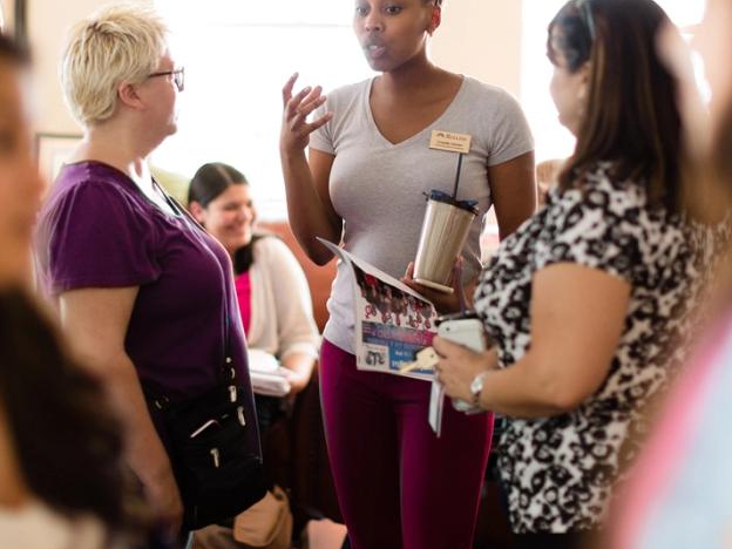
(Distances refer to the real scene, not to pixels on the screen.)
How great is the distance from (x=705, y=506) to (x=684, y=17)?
490 centimetres

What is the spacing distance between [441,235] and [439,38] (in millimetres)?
3353

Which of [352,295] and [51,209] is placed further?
[352,295]

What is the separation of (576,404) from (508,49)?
3917 mm

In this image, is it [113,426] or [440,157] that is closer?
[113,426]

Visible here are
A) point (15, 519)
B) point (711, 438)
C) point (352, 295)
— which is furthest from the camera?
point (352, 295)

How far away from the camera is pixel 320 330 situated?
417 cm

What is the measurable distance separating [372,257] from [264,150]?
327 cm

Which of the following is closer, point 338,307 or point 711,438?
point 711,438

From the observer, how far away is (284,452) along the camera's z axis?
3635mm

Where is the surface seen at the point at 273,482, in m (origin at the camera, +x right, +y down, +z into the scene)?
(-0.30, 0.66, 3.56)

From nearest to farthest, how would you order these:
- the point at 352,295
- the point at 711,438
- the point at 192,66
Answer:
1. the point at 711,438
2. the point at 352,295
3. the point at 192,66

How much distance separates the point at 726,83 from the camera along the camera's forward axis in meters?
0.71

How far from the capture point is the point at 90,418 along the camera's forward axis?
920 millimetres

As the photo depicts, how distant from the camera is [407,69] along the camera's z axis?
2.26 meters

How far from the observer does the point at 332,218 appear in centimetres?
235

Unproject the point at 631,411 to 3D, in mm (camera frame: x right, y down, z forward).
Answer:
(352, 181, 1487)

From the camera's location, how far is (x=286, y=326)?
12.2ft

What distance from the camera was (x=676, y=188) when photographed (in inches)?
56.3

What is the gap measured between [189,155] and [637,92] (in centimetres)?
412

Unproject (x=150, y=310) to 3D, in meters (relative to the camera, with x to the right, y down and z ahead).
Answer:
(-0.35, 0.06, 1.81)

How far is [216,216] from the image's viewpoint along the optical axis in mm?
3673

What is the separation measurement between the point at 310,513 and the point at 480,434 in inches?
68.5
